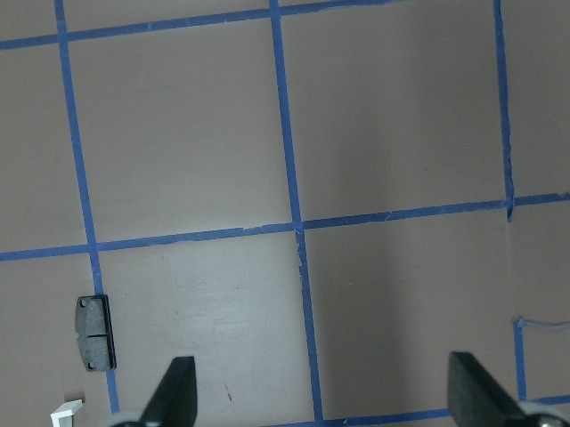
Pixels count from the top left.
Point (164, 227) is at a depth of 475 millimeters.
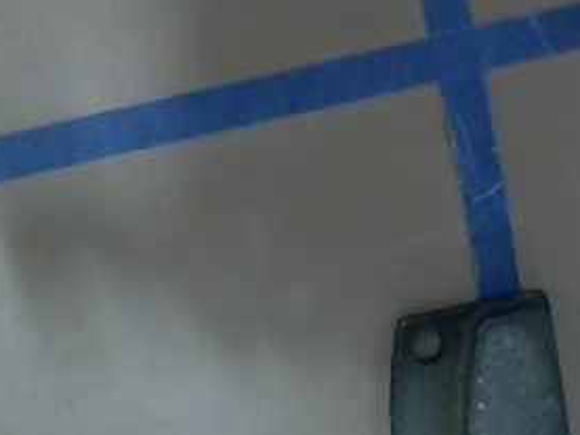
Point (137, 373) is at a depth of 222 millimeters.
